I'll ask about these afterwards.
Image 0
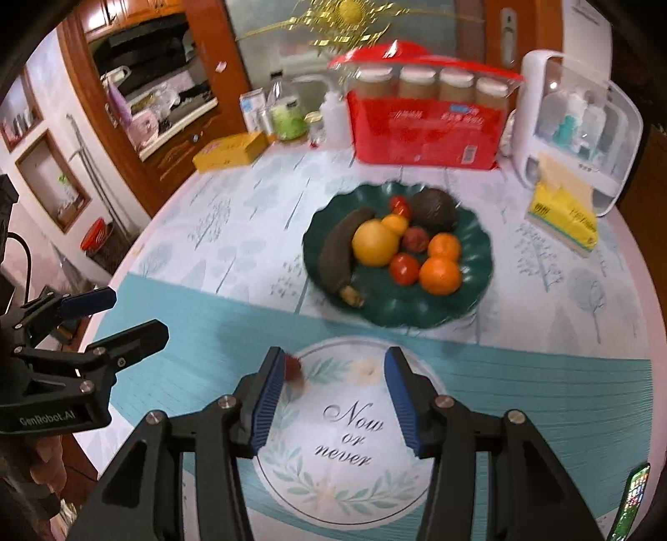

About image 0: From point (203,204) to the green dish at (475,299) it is 52cm.
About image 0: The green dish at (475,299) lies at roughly 24cm from the camera.
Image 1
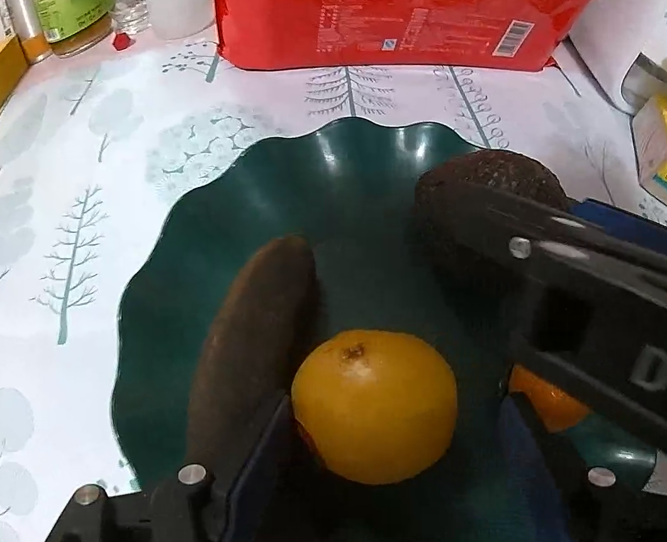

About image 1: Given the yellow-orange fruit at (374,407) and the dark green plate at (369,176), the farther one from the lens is the dark green plate.
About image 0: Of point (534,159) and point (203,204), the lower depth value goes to point (534,159).
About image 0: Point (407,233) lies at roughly 29cm from the camera.
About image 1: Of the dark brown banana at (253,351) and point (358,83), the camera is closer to the dark brown banana at (253,351).
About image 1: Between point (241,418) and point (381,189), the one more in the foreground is point (241,418).
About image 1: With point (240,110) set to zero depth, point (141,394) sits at -10cm.
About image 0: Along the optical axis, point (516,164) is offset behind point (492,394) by 17cm.
